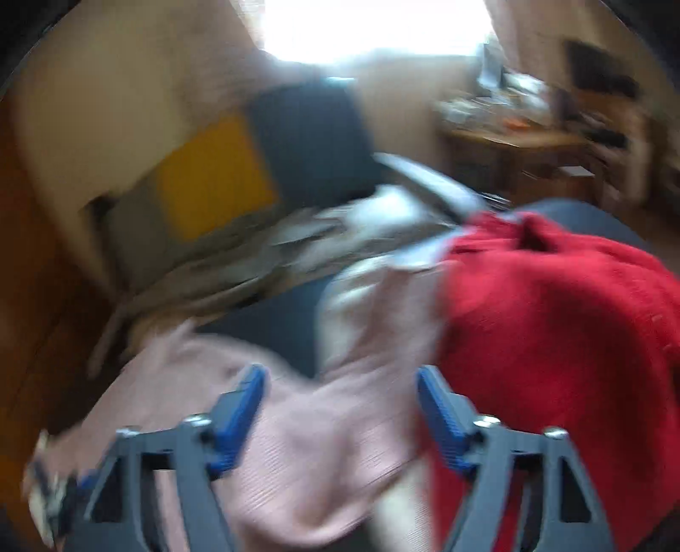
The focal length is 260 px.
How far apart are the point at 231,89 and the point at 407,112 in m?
0.660

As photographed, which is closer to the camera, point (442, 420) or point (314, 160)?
point (442, 420)

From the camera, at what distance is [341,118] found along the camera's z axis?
0.648m

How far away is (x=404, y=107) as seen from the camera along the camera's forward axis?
0.806 metres

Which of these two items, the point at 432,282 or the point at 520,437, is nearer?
the point at 520,437

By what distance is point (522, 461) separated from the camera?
2.17 inches

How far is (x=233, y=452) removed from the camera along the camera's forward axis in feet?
0.214

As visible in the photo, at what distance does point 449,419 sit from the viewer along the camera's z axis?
7.4cm

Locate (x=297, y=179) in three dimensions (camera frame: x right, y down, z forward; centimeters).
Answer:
(-13.3, -35.1, 73.0)

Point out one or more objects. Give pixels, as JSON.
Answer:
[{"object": "sweater", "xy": [306, 429]}, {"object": "red knitted garment", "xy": [553, 348]}]

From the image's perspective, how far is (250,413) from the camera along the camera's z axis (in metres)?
0.087

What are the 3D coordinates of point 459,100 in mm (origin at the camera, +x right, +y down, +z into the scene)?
(487, -799, 764)

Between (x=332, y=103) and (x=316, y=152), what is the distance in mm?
168

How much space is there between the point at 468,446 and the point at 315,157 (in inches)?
31.17

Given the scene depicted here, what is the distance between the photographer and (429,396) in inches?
3.64

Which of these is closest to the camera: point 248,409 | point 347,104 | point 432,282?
point 248,409

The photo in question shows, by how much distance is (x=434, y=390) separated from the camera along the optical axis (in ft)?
0.302

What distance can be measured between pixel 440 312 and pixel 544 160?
0.793 m
